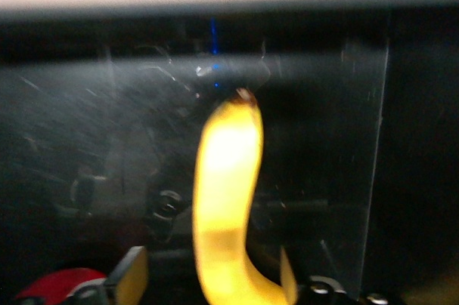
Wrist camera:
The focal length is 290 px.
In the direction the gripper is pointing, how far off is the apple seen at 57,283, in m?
0.031
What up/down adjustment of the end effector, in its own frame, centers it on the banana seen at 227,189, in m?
up 0.037
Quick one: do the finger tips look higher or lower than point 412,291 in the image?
higher
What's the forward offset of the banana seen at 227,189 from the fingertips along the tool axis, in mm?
6
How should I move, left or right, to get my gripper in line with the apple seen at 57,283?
left
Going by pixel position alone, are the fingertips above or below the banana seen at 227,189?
below
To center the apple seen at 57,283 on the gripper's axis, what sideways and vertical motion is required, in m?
left 0.109, down 0.034
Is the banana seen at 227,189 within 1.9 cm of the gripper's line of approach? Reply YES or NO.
NO
